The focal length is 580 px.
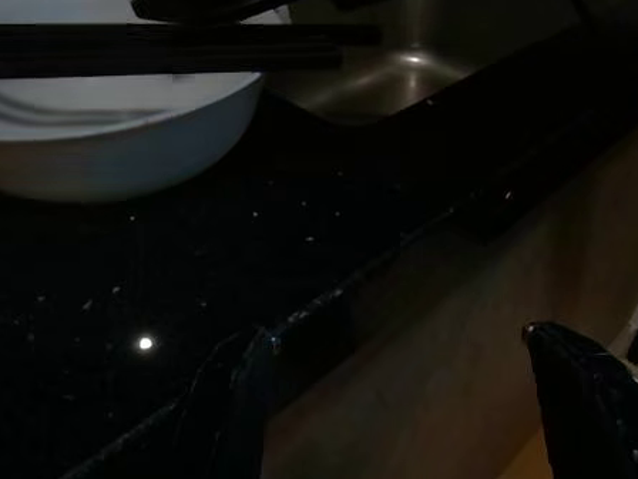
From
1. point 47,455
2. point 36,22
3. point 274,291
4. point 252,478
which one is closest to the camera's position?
point 252,478

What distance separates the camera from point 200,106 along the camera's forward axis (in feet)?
0.693

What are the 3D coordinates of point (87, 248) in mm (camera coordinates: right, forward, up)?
(-82, 205, -3)

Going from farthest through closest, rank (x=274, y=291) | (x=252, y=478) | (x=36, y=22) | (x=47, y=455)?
1. (x=36, y=22)
2. (x=274, y=291)
3. (x=47, y=455)
4. (x=252, y=478)

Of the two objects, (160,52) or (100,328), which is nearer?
(100,328)

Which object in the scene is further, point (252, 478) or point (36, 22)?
point (36, 22)

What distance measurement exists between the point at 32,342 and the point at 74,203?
0.227 ft

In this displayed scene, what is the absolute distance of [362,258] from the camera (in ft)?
0.668

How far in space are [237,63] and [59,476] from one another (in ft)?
0.555

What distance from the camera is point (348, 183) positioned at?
23.8 cm

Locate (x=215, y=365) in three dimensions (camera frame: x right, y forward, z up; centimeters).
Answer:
(-1.6, 9.0, -2.0)

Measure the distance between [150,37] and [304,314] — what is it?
0.422 ft

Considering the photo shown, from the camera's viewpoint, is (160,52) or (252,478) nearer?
(252,478)

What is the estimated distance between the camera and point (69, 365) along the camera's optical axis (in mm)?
166

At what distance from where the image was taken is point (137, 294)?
18.7 centimetres

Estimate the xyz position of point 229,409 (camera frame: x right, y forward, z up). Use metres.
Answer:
(-0.013, 0.081, -0.024)

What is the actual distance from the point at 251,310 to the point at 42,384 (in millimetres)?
63

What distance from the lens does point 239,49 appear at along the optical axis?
0.239 m

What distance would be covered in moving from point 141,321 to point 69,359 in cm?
2.3

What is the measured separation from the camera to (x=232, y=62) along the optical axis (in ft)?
0.789

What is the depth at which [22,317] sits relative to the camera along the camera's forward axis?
7.10 inches

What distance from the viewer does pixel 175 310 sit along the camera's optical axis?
0.601 feet
